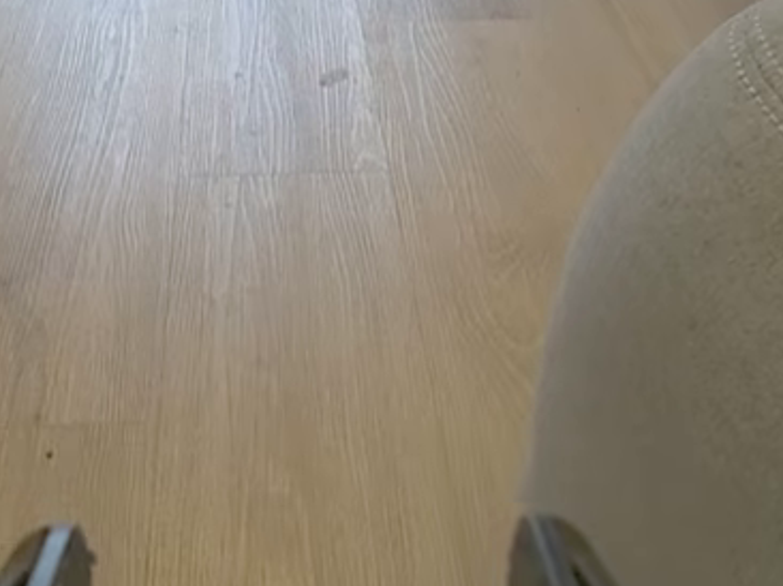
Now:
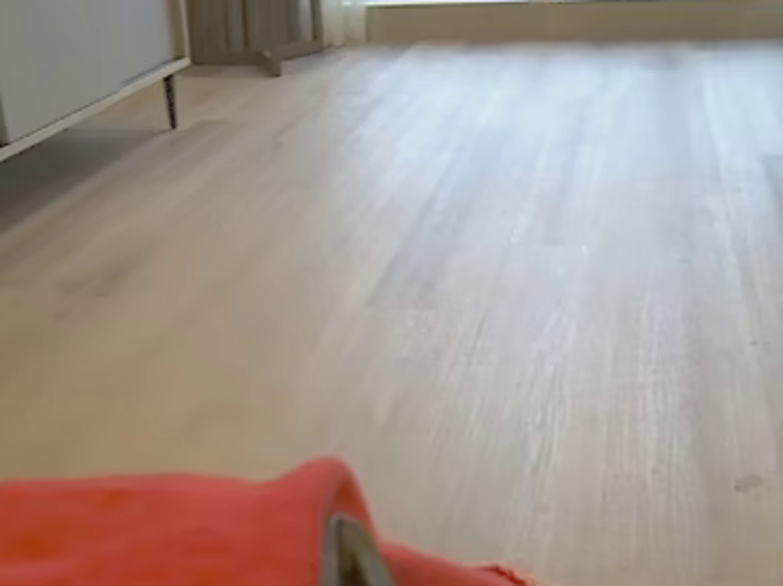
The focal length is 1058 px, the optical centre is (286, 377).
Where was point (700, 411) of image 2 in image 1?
[284, 9]
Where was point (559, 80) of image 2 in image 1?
out of view
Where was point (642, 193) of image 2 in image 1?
out of view
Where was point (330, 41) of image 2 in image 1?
out of view
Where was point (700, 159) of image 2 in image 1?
out of view
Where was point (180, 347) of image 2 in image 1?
out of view
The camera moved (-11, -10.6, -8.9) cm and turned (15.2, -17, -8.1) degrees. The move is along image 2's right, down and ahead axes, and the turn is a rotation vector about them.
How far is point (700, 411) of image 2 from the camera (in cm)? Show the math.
Same point in image 1: (284, 9)
Lens distortion: small
With the camera's turn undone = (284, 9) rotated by (-15.2, 17, 8.1) degrees = (632, 320)
Disparity in y = 320 − 411 = -91 px
Pixels from centre = 320 − 377 = -57 px
Depth = (focal length × move down − pixels from centre × move ahead) ÷ disparity = (1058 × (-10.6) − (-57) × (-8.9)) ÷ (-91) = (-11214.8 − 507.3) ÷ (-91) = -11722.1 ÷ (-91) = 128.8 cm
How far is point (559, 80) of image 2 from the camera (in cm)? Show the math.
Same point in image 1: out of view, so can't triangulate
Depth by eye ≈ 302.6 cm
